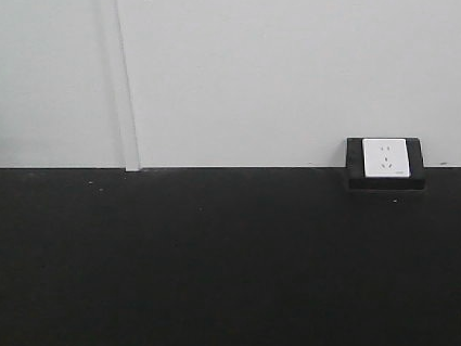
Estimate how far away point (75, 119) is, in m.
1.073
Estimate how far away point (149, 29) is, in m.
0.985
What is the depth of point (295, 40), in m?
0.994
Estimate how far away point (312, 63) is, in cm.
101.6
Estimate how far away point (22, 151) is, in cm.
108.6
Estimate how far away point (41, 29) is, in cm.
98.5
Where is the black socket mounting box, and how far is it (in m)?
(371, 163), 1.026 m
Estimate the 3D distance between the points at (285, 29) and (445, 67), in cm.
31.0
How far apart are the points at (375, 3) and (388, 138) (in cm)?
26.4
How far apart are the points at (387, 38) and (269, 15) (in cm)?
22.3
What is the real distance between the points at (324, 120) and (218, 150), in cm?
22.5
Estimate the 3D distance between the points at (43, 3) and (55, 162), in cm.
32.6
